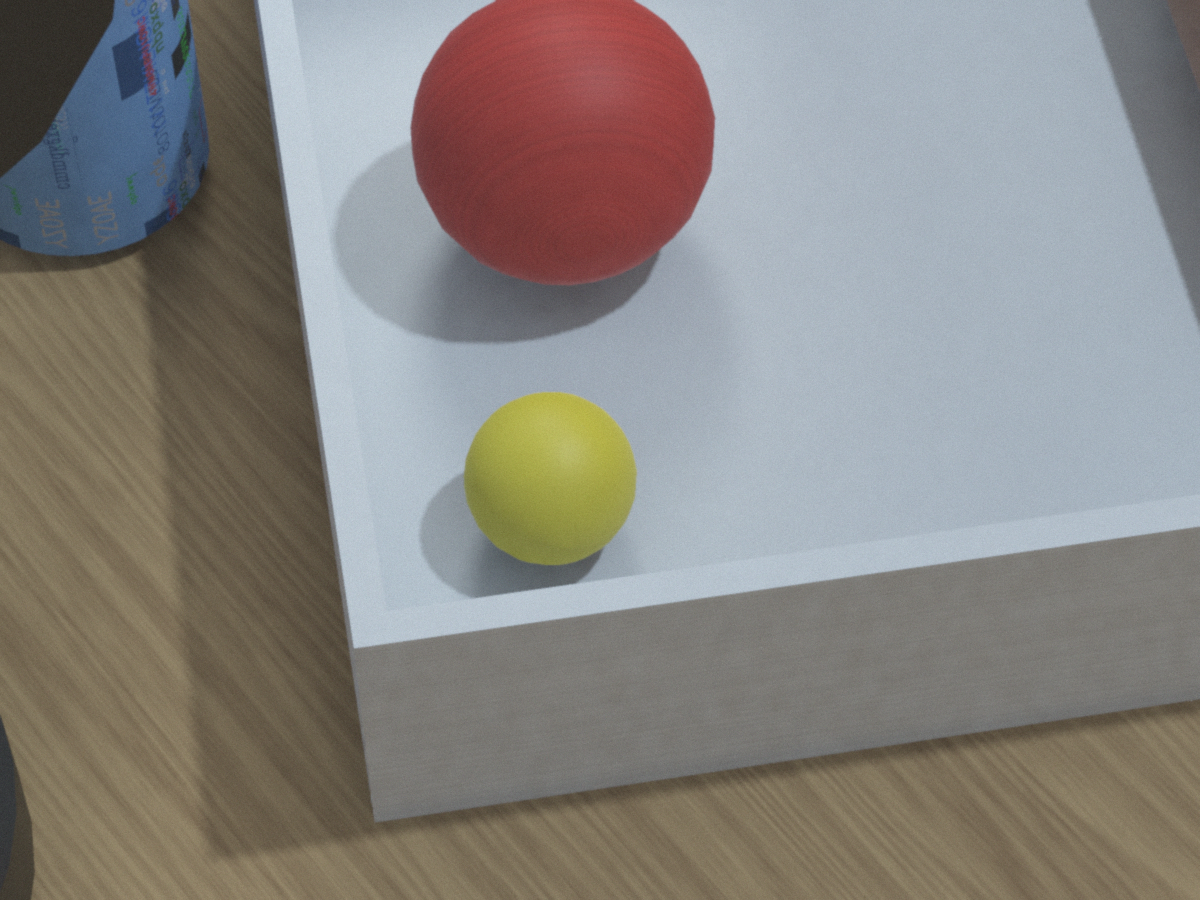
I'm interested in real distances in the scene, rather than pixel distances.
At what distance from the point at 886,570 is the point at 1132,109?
21.4cm

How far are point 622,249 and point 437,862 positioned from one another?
0.154 metres

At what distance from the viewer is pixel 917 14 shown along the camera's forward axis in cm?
84.4

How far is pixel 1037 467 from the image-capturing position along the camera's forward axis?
76.3cm

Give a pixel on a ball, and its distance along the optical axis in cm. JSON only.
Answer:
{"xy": [550, 478], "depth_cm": 71.7}

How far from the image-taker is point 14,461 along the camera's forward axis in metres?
0.767

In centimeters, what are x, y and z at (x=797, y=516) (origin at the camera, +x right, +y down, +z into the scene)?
(4.6, 1.6, 75.5)

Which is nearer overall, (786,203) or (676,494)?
(676,494)

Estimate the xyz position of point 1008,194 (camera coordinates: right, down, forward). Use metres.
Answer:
(0.103, -0.064, 0.810)

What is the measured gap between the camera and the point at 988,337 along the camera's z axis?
0.785 meters

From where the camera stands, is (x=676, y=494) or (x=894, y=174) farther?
(x=894, y=174)

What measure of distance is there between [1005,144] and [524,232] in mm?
142

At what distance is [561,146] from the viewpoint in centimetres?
73.8

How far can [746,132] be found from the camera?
0.821 m

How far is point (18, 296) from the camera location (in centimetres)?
79.5

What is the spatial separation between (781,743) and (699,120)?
150 mm

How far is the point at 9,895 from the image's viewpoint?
67.6 centimetres
